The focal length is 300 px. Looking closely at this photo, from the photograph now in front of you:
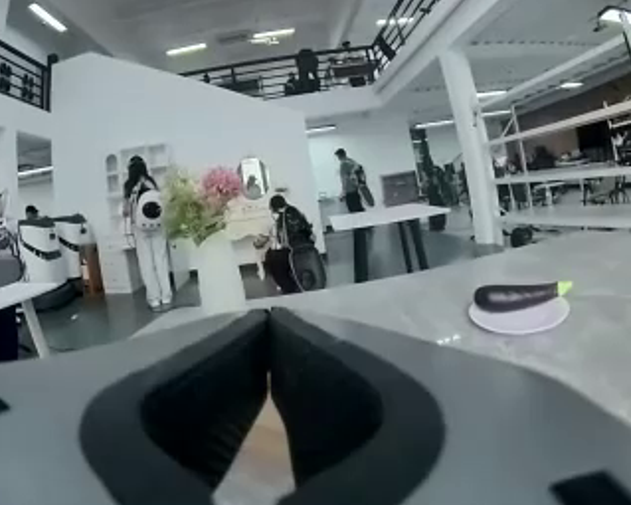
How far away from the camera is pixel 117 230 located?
10.907 ft

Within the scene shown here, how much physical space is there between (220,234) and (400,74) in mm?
4386

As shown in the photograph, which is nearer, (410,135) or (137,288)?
(137,288)

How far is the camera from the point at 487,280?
2.008 feet

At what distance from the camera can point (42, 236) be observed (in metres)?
2.472

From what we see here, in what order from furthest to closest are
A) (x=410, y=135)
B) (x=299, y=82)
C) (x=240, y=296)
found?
1. (x=410, y=135)
2. (x=299, y=82)
3. (x=240, y=296)

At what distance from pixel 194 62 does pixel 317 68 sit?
4.402 m

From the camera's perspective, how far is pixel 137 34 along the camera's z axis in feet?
16.824

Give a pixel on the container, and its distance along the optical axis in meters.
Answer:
(519,315), 0.425 meters

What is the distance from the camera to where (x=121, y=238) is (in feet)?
10.638

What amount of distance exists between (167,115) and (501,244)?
4.205 meters

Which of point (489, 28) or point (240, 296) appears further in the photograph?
point (489, 28)

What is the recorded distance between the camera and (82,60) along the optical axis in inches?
112.53

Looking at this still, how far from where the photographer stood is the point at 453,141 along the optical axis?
236.03 inches

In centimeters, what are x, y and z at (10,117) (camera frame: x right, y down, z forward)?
(-374.4, -139.4, 228.6)

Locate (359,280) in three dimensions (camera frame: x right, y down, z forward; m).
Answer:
(0.325, 0.211, 2.321)

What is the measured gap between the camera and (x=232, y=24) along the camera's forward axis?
5.634 metres

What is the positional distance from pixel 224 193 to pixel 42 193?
21.443 ft
